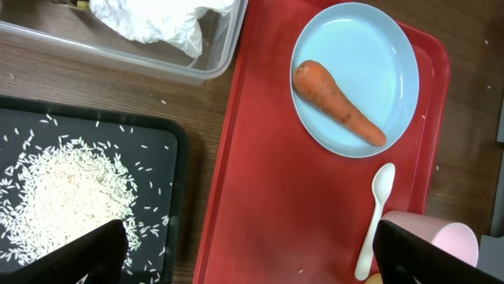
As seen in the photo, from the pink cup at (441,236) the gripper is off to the left.
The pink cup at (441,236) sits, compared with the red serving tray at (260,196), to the right in the photo.
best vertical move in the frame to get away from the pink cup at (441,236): up
